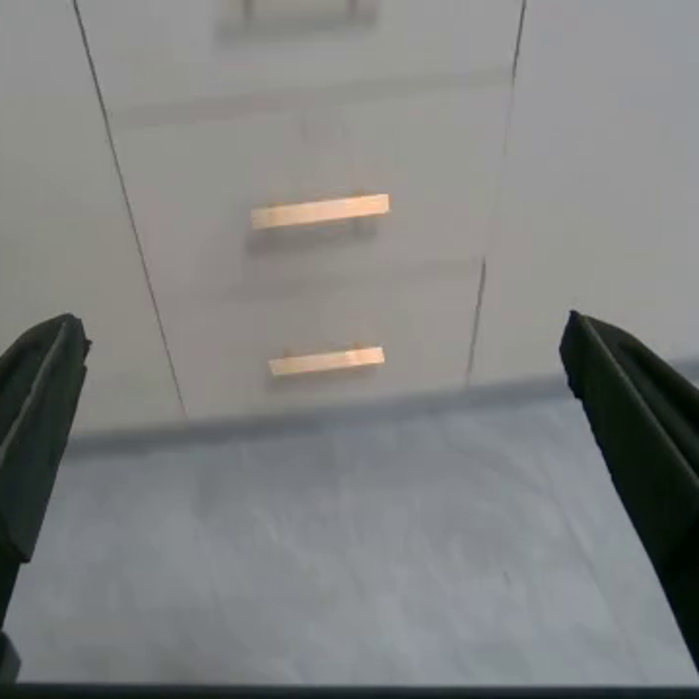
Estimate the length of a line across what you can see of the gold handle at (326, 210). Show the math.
Real size ≈ 14.8 cm
Opposite edges: (251, 220), (389, 203)
Size in pixels = √((389 - 251)² + (220 - 203)²) = 139 px
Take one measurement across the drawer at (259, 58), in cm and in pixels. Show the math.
Real size ≈ 38.2 cm
Opposite edges: (94, 58), (511, 58)
Size in pixels = 511 - 94 = 417 px
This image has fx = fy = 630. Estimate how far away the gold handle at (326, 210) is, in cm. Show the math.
Distance from the camera = focal length × real size / size in pixels = 630 × 14.8 / 139 = 67.1 cm
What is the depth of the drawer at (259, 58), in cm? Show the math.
Distance from the camera = focal length × real size / size in pixels = 630 × 38.2 / 417 = 57.7 cm
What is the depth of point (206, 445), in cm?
97.5
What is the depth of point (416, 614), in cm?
75.5
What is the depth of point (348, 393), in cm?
86.6
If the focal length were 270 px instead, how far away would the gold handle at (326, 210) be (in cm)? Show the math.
Distance from the camera = focal length × real size / size in pixels = 270 × 14.8 / 139 = 28.7 cm
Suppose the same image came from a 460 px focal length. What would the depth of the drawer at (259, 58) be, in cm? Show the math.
Distance from the camera = focal length × real size / size in pixels = 460 × 38.2 / 417 = 42.1 cm
